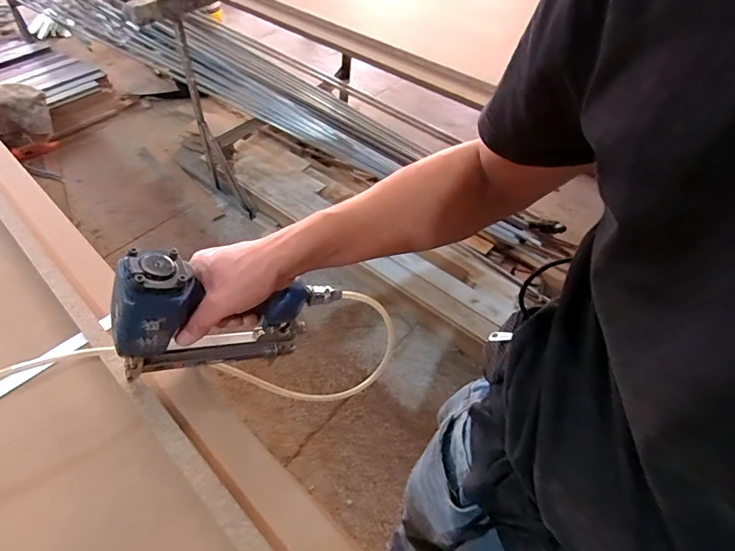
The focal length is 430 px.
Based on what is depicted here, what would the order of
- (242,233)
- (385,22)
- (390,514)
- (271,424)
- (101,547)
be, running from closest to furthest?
(101,547) < (390,514) < (271,424) < (385,22) < (242,233)

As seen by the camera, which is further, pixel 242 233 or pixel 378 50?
pixel 242 233

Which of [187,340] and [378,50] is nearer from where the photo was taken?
[187,340]

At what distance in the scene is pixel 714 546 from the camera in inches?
10.87

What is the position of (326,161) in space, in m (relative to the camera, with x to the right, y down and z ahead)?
(-0.214, -0.573, 2.153)

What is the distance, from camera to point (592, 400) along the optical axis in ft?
1.142

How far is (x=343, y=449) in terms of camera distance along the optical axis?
1.311 meters

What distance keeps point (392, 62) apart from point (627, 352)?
905 mm

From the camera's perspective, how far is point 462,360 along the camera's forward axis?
5.026 ft

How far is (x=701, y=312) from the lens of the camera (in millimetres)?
239

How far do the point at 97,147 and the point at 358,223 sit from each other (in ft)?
7.449

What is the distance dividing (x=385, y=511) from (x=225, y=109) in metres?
2.224

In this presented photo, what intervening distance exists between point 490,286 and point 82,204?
5.937 ft

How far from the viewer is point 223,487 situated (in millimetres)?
406

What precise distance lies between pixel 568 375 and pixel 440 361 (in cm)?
119.2

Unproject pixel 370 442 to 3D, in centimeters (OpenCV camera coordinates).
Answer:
(0.4, 51.4, 133.2)

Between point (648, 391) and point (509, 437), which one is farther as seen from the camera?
point (509, 437)

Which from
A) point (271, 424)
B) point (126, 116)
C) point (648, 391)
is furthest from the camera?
point (126, 116)

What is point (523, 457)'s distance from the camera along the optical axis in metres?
0.394

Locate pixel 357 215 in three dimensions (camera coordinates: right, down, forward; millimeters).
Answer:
(-12, -61, 432)

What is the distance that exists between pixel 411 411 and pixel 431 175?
110.4cm

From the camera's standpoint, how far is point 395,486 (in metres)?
1.244

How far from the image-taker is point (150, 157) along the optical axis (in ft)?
7.032
